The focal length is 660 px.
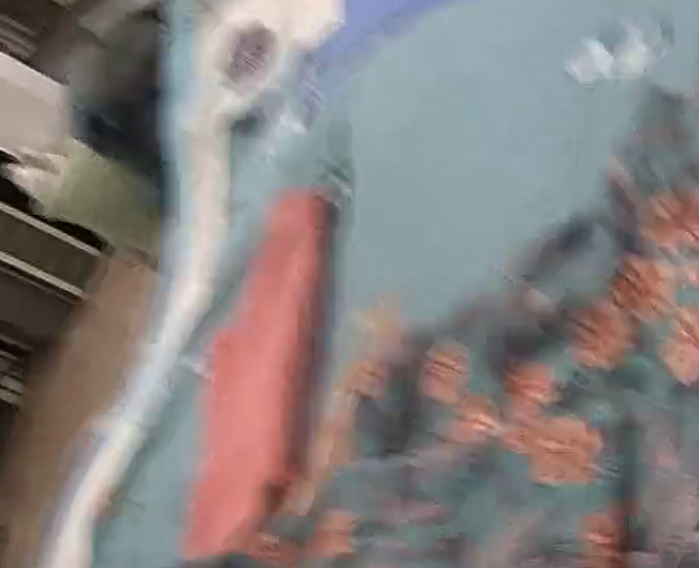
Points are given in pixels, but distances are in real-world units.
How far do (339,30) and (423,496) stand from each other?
0.753 metres

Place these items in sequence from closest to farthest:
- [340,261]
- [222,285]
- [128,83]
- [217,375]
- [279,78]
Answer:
[340,261] → [217,375] → [222,285] → [279,78] → [128,83]

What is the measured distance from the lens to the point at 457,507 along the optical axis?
0.182 m

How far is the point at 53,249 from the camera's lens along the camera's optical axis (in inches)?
155.72

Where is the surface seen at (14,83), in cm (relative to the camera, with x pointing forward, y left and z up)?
(251.3, 144.4, 94.9)

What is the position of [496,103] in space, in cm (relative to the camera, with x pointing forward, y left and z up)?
(32.4, -6.9, 9.4)

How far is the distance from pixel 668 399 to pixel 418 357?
3.84 inches

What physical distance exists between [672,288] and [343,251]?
0.319 m

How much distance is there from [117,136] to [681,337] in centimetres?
105.5

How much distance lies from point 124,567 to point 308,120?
525mm

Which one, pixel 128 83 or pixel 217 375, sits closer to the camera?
pixel 217 375

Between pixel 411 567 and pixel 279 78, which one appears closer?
pixel 411 567

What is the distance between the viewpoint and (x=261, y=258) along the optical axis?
0.586m

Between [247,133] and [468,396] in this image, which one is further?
[247,133]

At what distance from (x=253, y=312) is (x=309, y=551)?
374 millimetres

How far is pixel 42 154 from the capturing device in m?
2.895

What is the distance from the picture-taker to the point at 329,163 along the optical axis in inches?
23.03

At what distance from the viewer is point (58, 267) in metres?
4.006

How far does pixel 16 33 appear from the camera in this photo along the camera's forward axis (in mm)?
3240

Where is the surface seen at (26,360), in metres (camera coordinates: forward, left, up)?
(4.182, 2.232, -0.360)

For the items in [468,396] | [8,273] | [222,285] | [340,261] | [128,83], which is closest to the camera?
[468,396]

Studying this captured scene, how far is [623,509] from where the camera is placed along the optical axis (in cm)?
14.0

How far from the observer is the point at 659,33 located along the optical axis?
238mm
